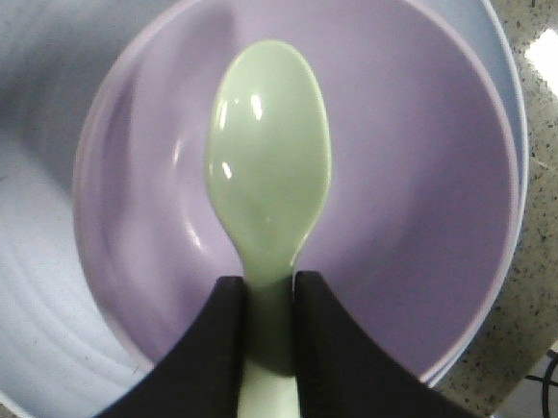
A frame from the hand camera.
Question: What is the depth value of the spoon located at (269, 170)? (in cm)
Answer: 11.7cm

Question: I'm checking: the spot at (414, 292) further than 8.1cm from the camera? (Y/N)
Answer: Y

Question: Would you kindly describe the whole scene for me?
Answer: A close-up view from above shows a pale green utensil held between dark gripper fingers at the bottom edge. Beneath it is a round purple bowl, with a pale bluish dish around it. A speckled brownish-grey surface can be seen to the right.

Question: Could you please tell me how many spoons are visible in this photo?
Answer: There is one spoon visible.

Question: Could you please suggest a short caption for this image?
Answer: A gripper holds a pale green piece of cutlery over nested dishes.

Question: What's the camera depth reading for the spot at (483, 341)? (in cm)
Answer: 23.4cm

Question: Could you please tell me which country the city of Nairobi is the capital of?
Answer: Nairobi is the capital of Kenya.

